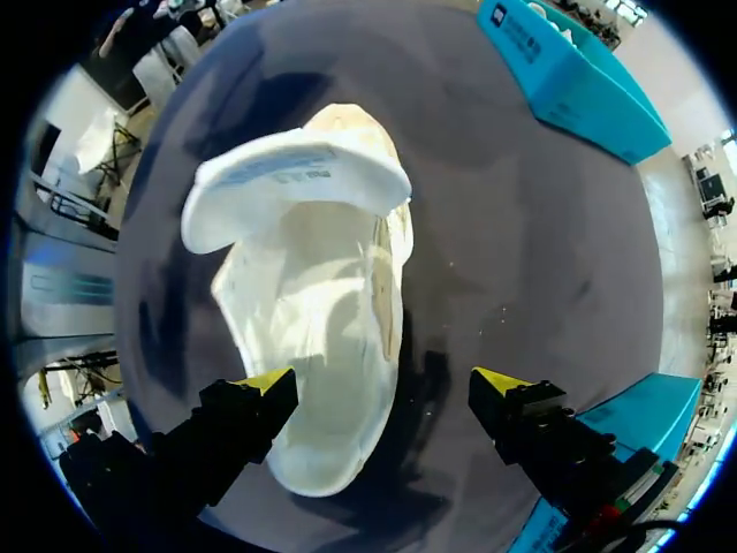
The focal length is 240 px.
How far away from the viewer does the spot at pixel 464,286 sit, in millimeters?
212
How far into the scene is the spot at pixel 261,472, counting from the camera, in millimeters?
182
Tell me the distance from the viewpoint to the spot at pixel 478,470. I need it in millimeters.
195
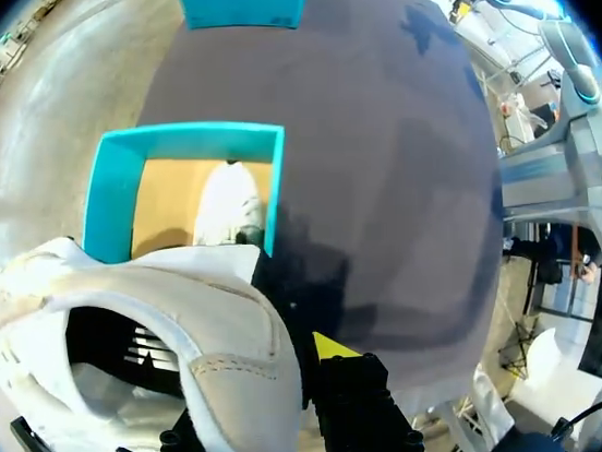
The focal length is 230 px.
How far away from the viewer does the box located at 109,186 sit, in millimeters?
285
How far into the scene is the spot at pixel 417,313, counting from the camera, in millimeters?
435
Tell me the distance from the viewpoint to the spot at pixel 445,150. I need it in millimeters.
468
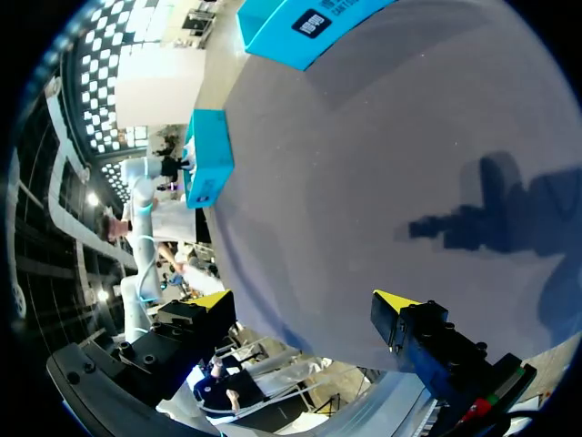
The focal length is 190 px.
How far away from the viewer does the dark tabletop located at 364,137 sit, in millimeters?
261
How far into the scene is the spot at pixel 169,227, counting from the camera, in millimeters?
1323
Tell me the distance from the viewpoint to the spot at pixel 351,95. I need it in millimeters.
258
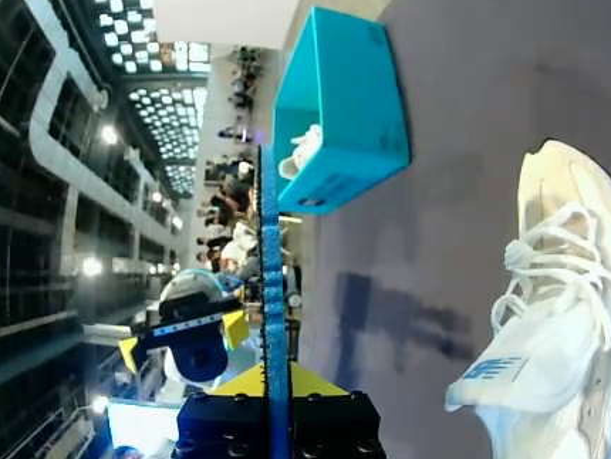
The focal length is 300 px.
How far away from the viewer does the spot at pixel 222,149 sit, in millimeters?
6943
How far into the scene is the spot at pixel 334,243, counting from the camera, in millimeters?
684
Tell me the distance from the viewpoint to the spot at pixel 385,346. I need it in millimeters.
437
